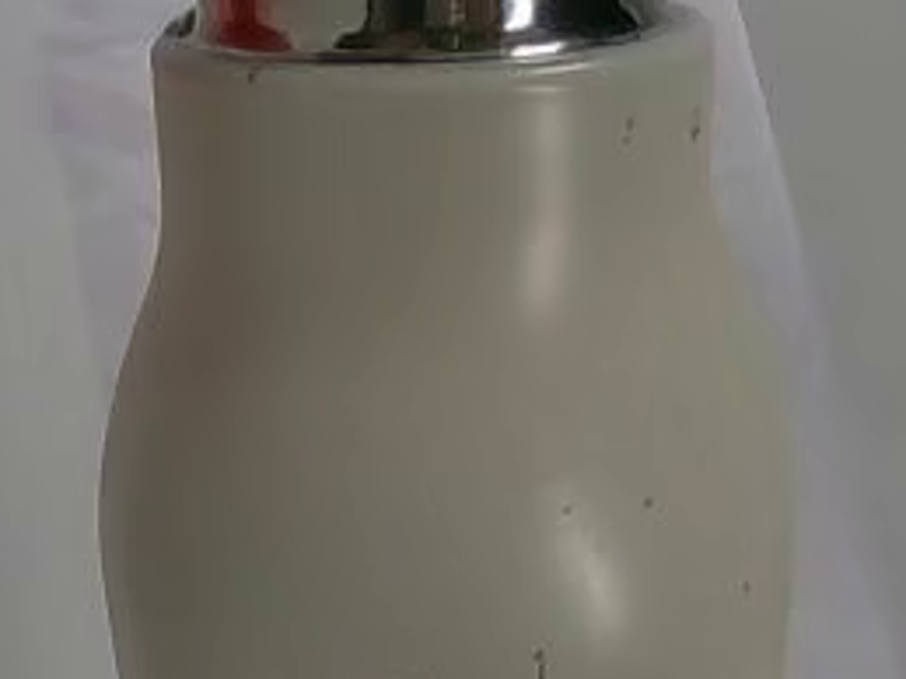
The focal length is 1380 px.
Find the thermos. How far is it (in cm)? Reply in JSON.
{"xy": [459, 621], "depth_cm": 11.7}
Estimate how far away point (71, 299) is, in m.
0.532
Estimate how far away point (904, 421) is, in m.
0.815
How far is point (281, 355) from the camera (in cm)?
11.4
